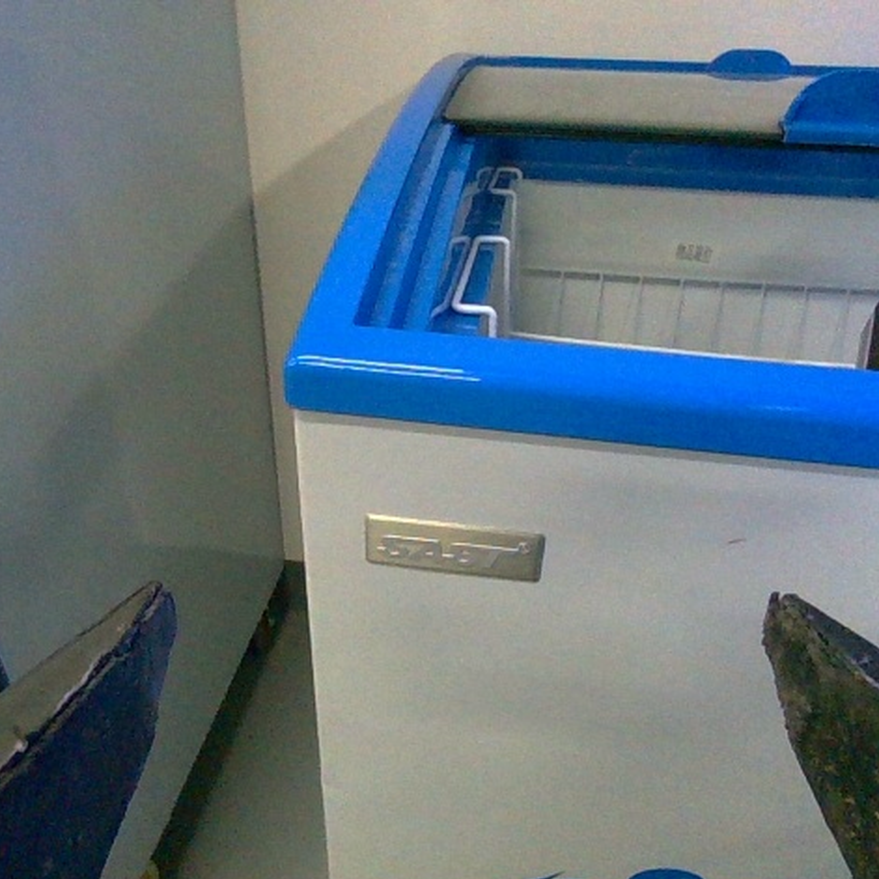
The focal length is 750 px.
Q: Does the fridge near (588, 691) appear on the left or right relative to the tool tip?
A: right
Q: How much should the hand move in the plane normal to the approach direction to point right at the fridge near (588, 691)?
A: 7.5 cm right, 18.8 cm down
